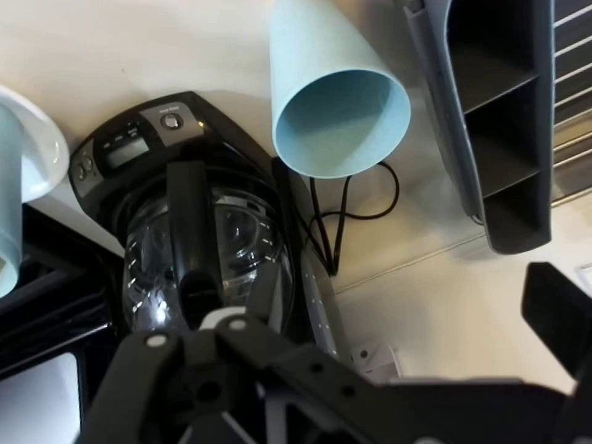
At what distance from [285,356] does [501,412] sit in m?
0.044

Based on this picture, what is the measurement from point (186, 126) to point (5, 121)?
130 mm

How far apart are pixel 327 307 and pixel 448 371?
0.178 m

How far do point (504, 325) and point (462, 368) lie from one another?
0.078 metres

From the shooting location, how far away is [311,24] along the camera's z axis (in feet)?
0.942

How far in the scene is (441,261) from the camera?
0.630 metres

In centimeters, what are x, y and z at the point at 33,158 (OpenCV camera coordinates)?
(-22.1, -5.3, 39.4)

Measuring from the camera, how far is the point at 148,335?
0.109m

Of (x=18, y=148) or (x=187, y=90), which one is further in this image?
(x=187, y=90)

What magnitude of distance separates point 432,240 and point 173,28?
43.9 centimetres

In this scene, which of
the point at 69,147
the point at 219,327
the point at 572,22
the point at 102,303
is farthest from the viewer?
the point at 102,303

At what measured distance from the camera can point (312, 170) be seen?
323mm

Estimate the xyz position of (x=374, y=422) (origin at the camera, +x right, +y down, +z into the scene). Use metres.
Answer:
(0.013, 0.033, 0.074)

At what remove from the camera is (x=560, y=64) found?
1.323ft

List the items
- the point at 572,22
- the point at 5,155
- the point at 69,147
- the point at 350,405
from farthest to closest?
the point at 69,147
the point at 572,22
the point at 5,155
the point at 350,405

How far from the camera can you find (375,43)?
1.279 ft

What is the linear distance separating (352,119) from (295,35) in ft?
0.264

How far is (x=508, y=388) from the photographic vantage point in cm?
9.1

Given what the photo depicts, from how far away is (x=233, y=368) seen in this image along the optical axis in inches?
4.40

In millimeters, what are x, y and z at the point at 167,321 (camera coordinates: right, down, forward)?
(-107, 83, 384)

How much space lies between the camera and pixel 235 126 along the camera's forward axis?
424mm

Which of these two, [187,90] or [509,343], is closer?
[187,90]
